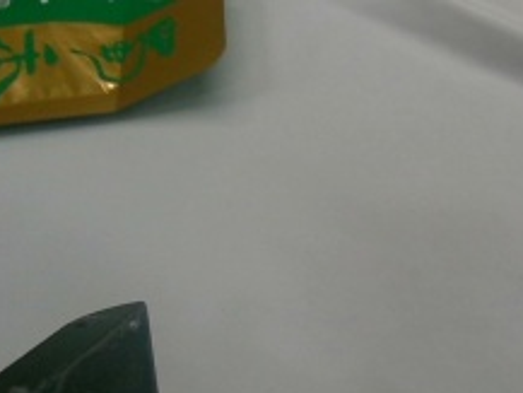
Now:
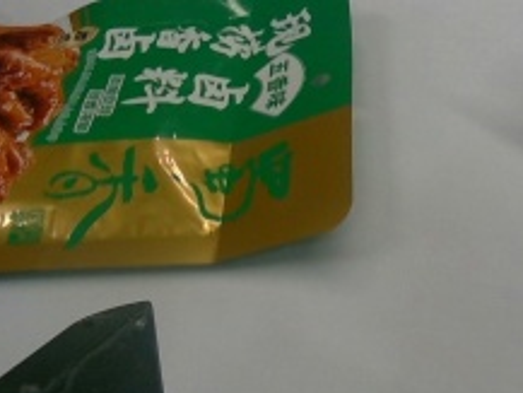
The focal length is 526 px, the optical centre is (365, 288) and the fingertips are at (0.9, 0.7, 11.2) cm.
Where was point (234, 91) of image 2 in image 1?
out of view
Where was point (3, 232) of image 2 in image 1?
out of view
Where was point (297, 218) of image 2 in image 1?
[182, 65]
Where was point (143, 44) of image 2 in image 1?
out of view
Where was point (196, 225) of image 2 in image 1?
[97, 87]
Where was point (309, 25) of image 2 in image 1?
out of view
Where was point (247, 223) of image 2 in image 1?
[141, 78]
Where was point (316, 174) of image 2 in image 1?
[197, 33]
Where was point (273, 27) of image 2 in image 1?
out of view
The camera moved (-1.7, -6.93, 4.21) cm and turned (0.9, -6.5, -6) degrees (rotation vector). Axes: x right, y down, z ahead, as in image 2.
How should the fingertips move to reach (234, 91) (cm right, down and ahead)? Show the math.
In image 1: out of view, so can't triangulate
Estimated depth ≈ 22.6 cm
Right of the camera = (x − centre x) × depth / focal length = (234 − 365) × 22.6 / 526 = -5.6 cm
Down from the camera = (y − centre y) × depth / focal length = (91 − 288) × 22.6 / 526 = -8.5 cm
Offset = (right, down, depth) − fingertips = (-5.6, -8.5, 22.6) − (0.9, 0.7, 11.2) = (-6.5, -9.2, 11.4) cm
Between the fingers? no
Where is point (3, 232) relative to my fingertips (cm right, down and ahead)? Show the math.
In image 1: out of view, so can't triangulate
Estimated depth ≈ 19.5 cm
Right of the camera ≈ -13.6 cm
Down from the camera ≈ -2.1 cm
Offset = (right, down, depth) − fingertips = (-13.6, -2.1, 19.5) − (0.9, 0.7, 11.2) = (-14.5, -2.8, 8.3) cm
Between the fingers? no
